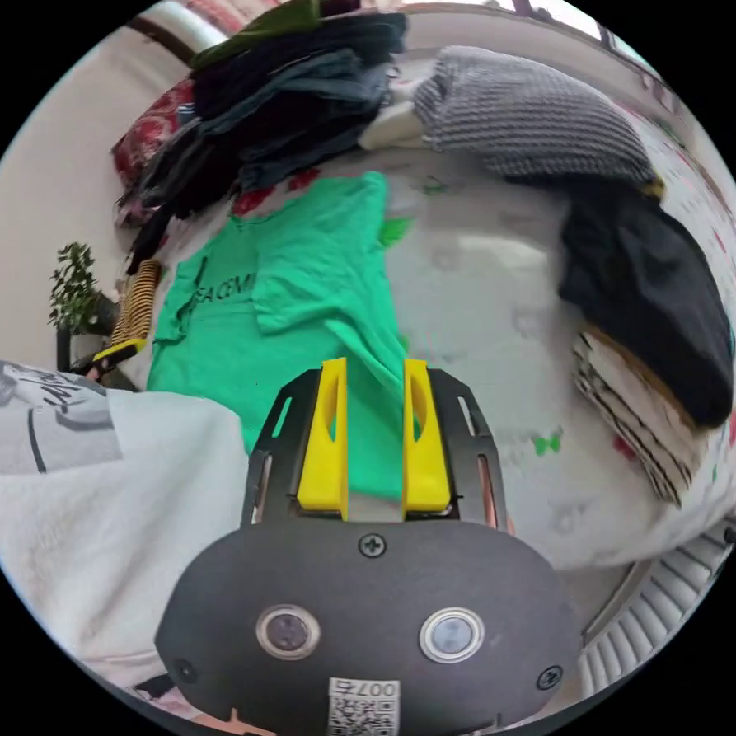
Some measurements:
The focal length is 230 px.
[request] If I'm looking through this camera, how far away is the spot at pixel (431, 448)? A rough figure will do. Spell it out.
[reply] seven centimetres
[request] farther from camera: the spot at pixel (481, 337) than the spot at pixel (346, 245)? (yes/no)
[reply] no
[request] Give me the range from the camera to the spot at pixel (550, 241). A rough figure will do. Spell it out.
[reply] twenty-one centimetres
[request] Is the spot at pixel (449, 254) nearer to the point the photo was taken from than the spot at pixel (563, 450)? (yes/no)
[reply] no
